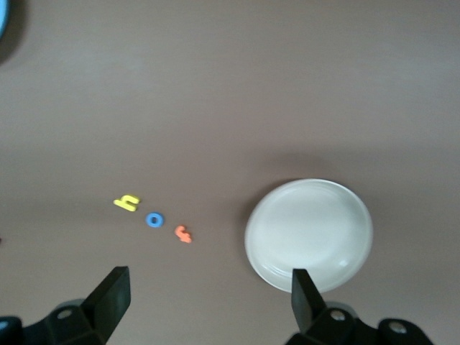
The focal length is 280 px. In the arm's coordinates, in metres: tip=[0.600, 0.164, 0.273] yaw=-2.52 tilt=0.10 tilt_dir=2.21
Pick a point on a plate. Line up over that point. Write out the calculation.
Plate: pixel (310, 224)
Spot straight below the gripper: (222, 174)
Gap right in the image ≈ 0.142 m
Gap up in the image ≈ -0.087 m
Image right, in the arm's axes = (cos(yaw), sin(yaw)) = (cos(-2.52), sin(-2.52)) = (-0.813, -0.582)
Image up, in the arm's axes = (-sin(yaw), cos(yaw)) = (0.582, -0.813)
Move = gap right · image right + gap up · image up = 0.142 · (-0.813, -0.582) + (-0.087) · (0.582, -0.813) = (-0.166, -0.012) m
New position = tip + move = (0.600, 0.164) + (-0.166, -0.012) = (0.434, 0.152) m
Length of the move = √((-0.166)² + (-0.012)²) = 0.166 m
Already lined up (within 0.02 m)? 0.166 ≥ 0.02, so no
